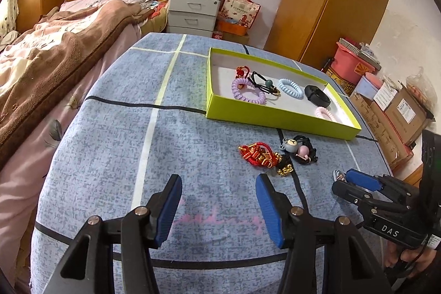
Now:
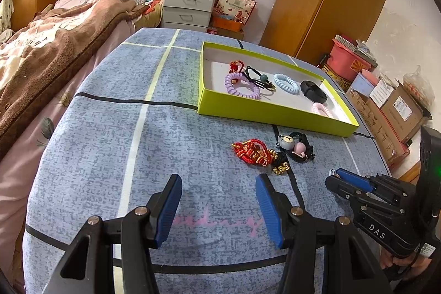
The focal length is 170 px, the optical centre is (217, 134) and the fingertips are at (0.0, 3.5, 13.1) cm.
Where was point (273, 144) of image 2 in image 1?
[277, 147]
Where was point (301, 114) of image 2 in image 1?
[305, 118]
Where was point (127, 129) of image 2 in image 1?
[139, 132]
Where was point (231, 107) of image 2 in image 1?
[237, 112]
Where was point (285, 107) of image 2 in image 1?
[290, 111]
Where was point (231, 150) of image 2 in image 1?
[238, 153]
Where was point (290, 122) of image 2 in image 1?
[294, 125]
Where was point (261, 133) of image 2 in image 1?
[266, 136]
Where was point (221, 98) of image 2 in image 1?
[228, 103]
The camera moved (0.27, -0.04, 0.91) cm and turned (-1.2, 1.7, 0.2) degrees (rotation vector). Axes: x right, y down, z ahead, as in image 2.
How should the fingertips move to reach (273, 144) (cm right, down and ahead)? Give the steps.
Same point in image 1: (277, 147)
Lens distortion: small
Corrected for the turn = (277, 147) rotated by (1.2, -1.7, -0.2) degrees = (271, 143)
Parallax in x = 271 − 273 = -2 px, too small to triangulate
Depth by eye ≈ 18.8 cm
Right of the camera = (x − centre x) × depth / focal length = (273 − 217) × 18.8 / 170 = 6.2 cm
Down from the camera = (y − centre y) × depth / focal length = (144 − 134) × 18.8 / 170 = 1.1 cm
Offset = (right, down, depth) − fingertips = (6.2, 1.1, 18.8) − (0.0, 3.5, 13.1) = (6.2, -2.4, 5.7) cm
Between the fingers? no
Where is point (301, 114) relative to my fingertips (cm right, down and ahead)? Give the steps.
Same point in image 1: (305, 118)
Lens distortion: too large to triangulate
Depth by eye ≈ 19.1 cm
Right of the camera ≈ 10.3 cm
Down from the camera ≈ -2.5 cm
Offset = (right, down, depth) − fingertips = (10.3, -2.5, 19.1) − (0.0, 3.5, 13.1) = (10.3, -6.0, 6.0) cm
Between the fingers? no
